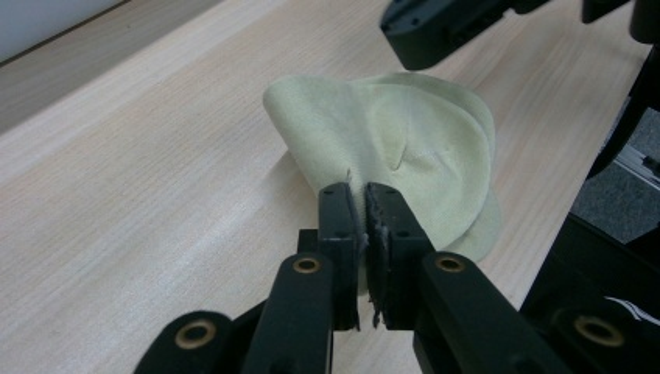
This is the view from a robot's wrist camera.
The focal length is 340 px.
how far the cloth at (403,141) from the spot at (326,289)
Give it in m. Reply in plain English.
The distance of the cloth at (403,141) from the spot at (326,289) is about 0.095 metres.

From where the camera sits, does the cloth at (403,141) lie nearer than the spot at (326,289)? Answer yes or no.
no

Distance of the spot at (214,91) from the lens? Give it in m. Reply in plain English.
From where the picture was taken, the spot at (214,91) is about 0.164 metres away.

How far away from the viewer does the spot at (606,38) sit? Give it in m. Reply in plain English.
The picture puts the spot at (606,38) at a depth of 0.225 metres.

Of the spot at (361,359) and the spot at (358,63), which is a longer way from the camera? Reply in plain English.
Of the pair the spot at (361,359) and the spot at (358,63), the one farther out is the spot at (358,63).

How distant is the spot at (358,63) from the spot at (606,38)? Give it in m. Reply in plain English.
Taking depth into account, the spot at (606,38) and the spot at (358,63) are 0.177 metres apart.

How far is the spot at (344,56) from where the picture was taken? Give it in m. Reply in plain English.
The range from the camera to the spot at (344,56) is 0.186 metres.

